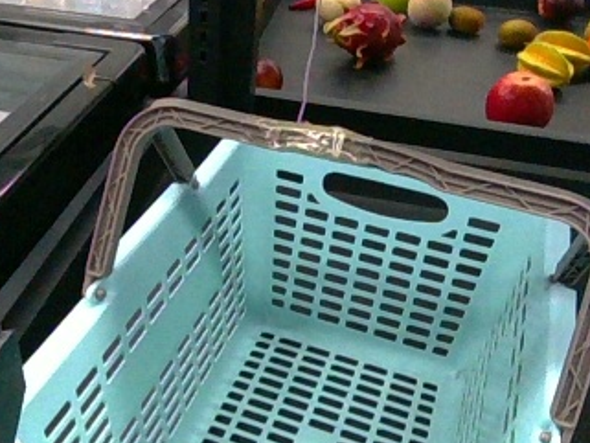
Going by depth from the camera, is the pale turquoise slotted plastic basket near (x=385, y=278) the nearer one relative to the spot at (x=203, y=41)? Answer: Yes
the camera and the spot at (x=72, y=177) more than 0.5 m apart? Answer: Yes
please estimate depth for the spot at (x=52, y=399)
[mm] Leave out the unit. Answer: 409
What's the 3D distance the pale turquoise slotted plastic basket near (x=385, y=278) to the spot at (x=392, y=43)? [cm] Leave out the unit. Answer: 70.5
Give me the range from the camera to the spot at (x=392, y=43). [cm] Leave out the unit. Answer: 127.4
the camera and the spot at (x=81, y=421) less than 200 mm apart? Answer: No
